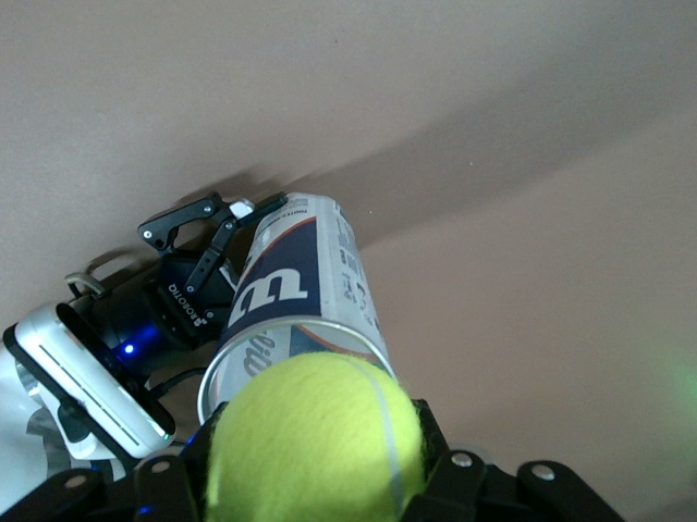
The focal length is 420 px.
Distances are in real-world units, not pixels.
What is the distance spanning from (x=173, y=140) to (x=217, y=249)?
87 mm

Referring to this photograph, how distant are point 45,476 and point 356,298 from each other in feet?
0.908

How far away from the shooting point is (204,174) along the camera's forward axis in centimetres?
32.2

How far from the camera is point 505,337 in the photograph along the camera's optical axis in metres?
0.415

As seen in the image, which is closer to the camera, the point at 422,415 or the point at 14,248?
the point at 422,415

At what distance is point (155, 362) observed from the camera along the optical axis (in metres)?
0.311

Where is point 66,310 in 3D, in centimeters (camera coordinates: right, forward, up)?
(-18.6, 27.4, -3.1)

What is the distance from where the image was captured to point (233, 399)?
12.6 centimetres

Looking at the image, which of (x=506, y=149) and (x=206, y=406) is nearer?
(x=206, y=406)

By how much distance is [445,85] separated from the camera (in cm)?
30.5

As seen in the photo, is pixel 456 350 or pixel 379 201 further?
pixel 456 350

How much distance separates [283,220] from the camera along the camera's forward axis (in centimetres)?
26.3

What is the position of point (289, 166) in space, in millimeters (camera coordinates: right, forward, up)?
(-48, 324, 74)

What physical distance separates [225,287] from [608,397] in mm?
427

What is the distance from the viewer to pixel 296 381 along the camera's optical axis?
122 millimetres

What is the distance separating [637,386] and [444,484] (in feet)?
1.555

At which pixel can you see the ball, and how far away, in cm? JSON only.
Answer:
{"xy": [314, 440], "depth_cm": 10.6}

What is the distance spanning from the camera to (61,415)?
0.268 meters
